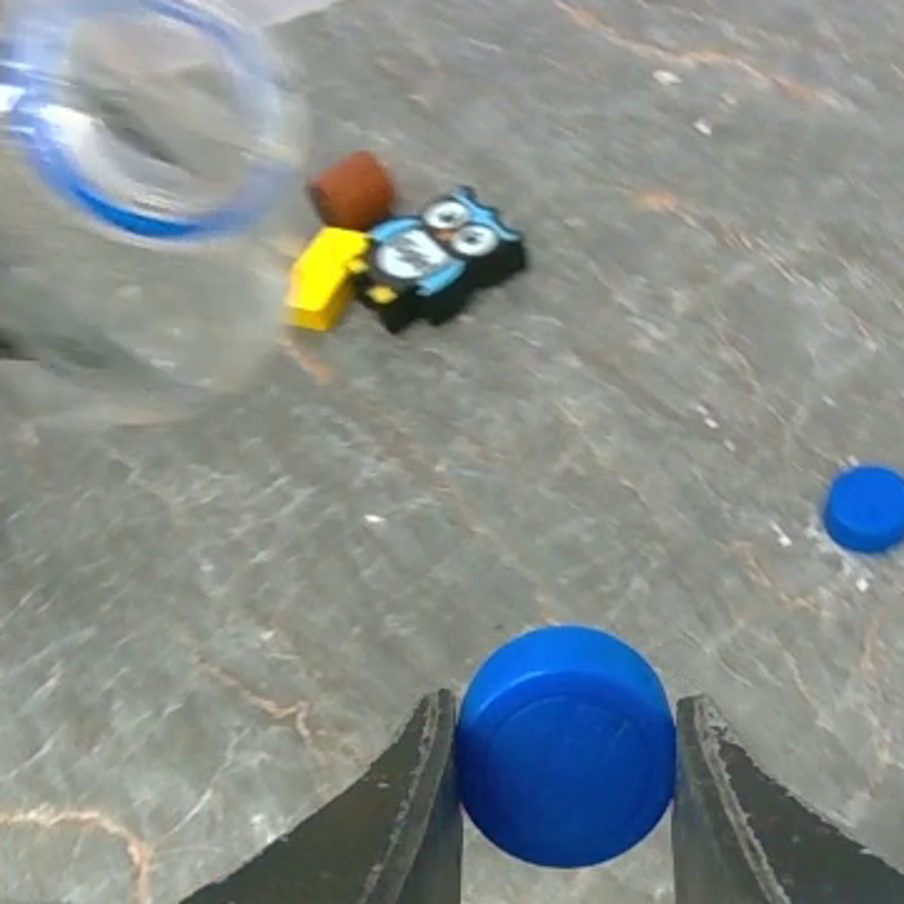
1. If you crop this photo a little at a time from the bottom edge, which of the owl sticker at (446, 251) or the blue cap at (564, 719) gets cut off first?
the blue cap
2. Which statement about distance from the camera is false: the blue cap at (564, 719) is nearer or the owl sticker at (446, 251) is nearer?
the owl sticker is nearer
